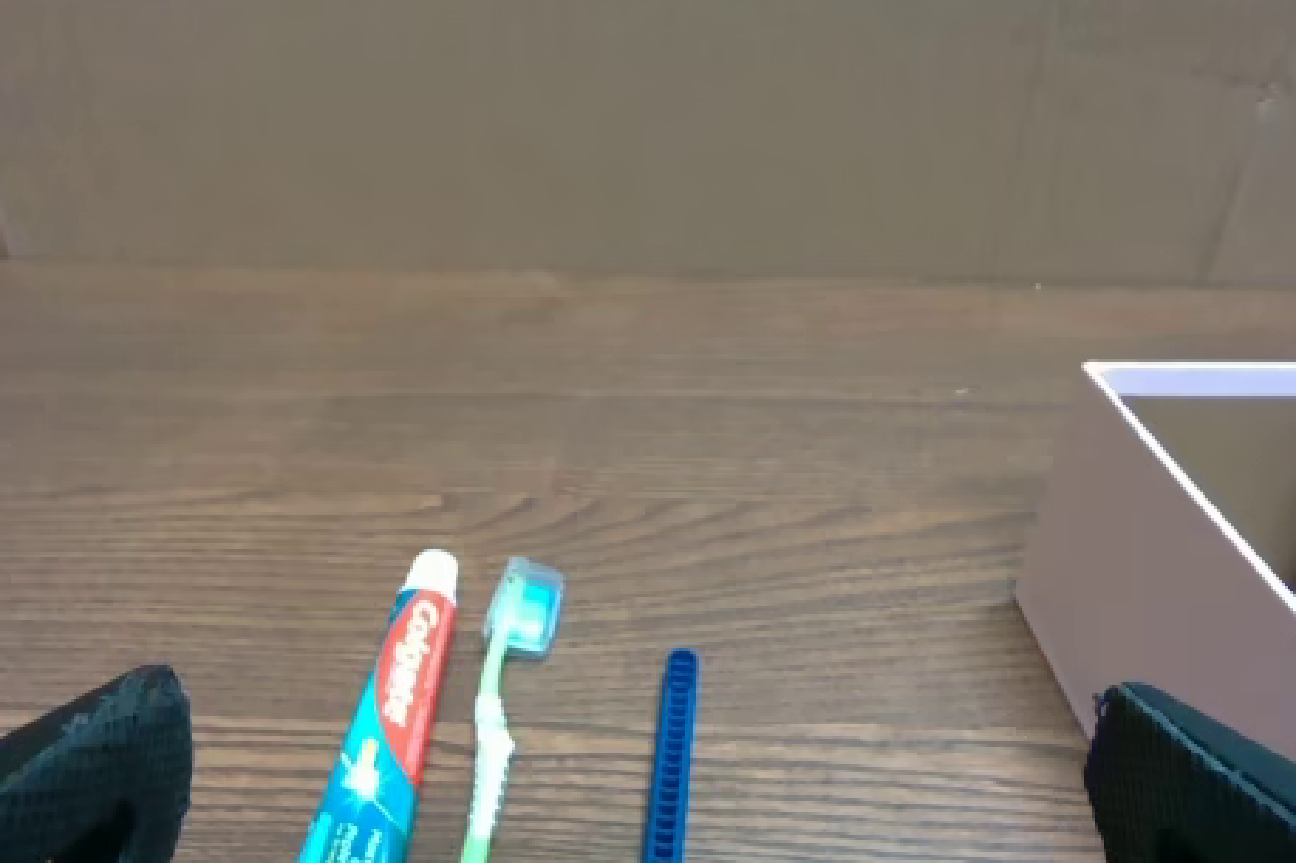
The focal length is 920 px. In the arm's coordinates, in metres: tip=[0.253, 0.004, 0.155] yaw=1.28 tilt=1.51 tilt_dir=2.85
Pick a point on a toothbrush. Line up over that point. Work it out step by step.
Toothbrush: pixel (527, 595)
Going straight down, the gripper lands: below the picture
Error right in the picture ≈ -0.038 m
Error up in the picture ≈ 0.185 m
Picture right, in the arm's axes = (cos(yaw), sin(yaw)) = (cos(1.28), sin(1.28)) = (0.287, 0.958)
Picture up, in the arm's axes = (-sin(yaw), cos(yaw)) = (-0.958, 0.287)
Move = error right × picture right + error up × picture up = -0.038 × (0.287, 0.958) + 0.185 × (-0.958, 0.287) = (-0.188, 0.017) m
Target = tip + move = (0.253, 0.004) + (-0.188, 0.017) = (0.065, 0.021) m
Distance to move = √((-0.188)² + 0.017²) = 0.189 m
Already lined up (within 0.02 m)? 0.189 ≥ 0.02, so no
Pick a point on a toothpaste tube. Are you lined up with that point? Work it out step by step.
Toothpaste tube: pixel (352, 855)
Going straight down, the gripper lands: below the picture
Error right in the picture ≈ -0.073 m
Error up in the picture ≈ 0.083 m
Picture right, in the arm's axes = (cos(yaw), sin(yaw)) = (cos(1.28), sin(1.28)) = (0.287, 0.958)
Picture up, in the arm's axes = (-sin(yaw), cos(yaw)) = (-0.958, 0.287)
Move = error right × picture right + error up × picture up = -0.073 × (0.287, 0.958) + 0.083 × (-0.958, 0.287) = (-0.100, -0.046) m
Target = tip + move = (0.253, 0.004) + (-0.100, -0.046) = (0.153, -0.042) m
Distance to move = √((-0.100)² + (-0.046)²) = 0.110 m
Lined up (within 0.02 m)? 0.110 ≥ 0.02, so no
